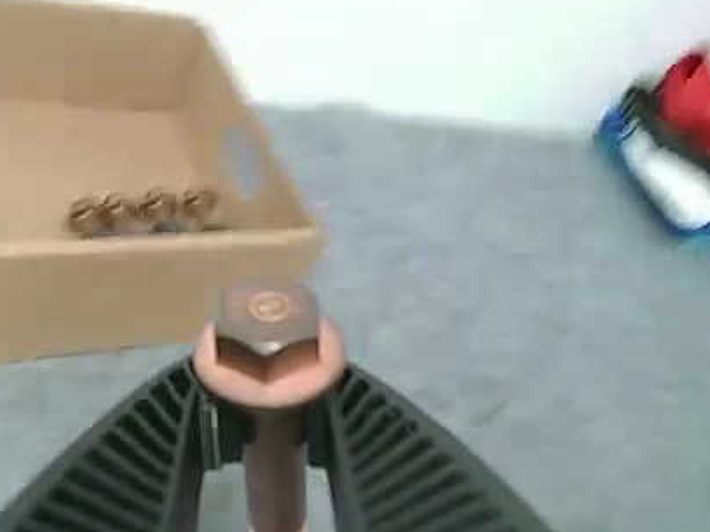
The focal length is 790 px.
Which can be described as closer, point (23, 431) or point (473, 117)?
point (23, 431)

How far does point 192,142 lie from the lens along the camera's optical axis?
0.48 meters

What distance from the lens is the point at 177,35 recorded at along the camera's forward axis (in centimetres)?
46.1

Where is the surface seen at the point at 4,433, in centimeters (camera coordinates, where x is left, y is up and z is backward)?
(13.9, -6.6, -31.0)

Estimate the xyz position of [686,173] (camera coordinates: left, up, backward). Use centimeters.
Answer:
(-26.4, 7.4, -64.3)

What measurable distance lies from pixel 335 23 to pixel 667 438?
1.108 ft

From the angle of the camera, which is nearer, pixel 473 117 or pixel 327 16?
pixel 327 16

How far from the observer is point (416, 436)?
4.13 inches

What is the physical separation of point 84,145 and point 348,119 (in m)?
0.21

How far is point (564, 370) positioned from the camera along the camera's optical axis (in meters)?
0.48

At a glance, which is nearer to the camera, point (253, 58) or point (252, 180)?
point (252, 180)

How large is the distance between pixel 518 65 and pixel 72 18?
0.36 metres

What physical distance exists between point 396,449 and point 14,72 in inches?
16.05

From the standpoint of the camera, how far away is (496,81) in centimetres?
63.8

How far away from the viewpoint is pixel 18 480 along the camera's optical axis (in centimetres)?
30.0

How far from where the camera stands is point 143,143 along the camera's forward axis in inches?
18.42

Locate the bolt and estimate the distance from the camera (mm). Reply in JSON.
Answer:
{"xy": [269, 389], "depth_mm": 115}

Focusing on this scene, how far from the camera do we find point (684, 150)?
0.65 metres

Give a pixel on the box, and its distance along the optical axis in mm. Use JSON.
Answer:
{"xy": [21, 311], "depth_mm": 311}
